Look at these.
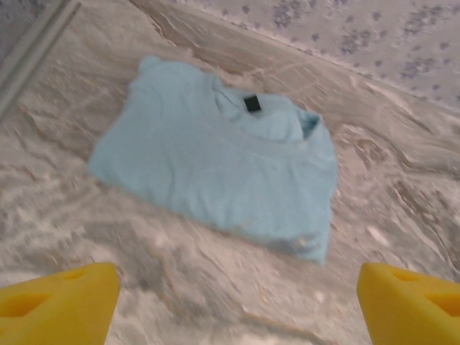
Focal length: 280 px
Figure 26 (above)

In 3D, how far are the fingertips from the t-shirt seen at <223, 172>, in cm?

18.9 cm

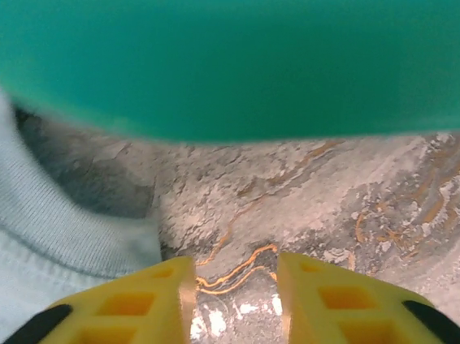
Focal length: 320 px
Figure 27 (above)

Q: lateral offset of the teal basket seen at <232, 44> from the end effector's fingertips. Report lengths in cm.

0.1 cm left

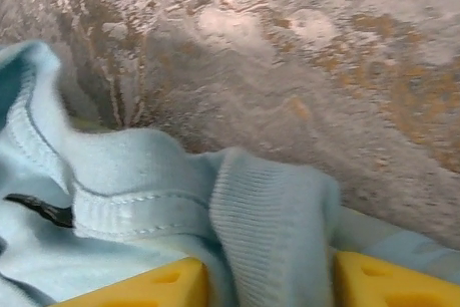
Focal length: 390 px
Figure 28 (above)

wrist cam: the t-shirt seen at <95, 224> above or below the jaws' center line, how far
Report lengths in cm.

0.5 cm up

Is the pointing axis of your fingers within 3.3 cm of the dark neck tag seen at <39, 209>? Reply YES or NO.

NO

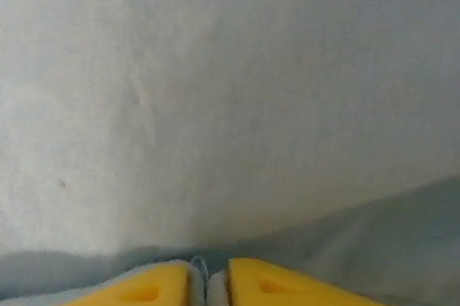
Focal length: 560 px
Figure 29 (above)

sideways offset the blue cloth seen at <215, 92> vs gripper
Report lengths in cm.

0.1 cm right

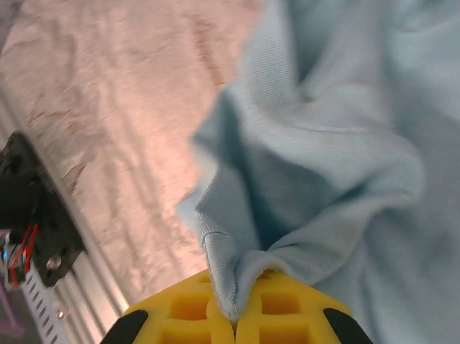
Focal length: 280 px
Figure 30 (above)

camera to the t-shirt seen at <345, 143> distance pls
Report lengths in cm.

11.5 cm

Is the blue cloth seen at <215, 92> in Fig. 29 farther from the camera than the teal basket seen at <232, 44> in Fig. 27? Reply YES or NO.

NO

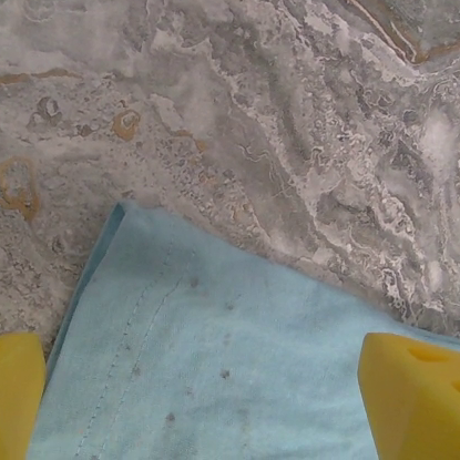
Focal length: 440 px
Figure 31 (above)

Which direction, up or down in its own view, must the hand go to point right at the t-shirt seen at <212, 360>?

Down

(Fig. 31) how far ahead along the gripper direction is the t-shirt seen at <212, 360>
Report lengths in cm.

2.5 cm

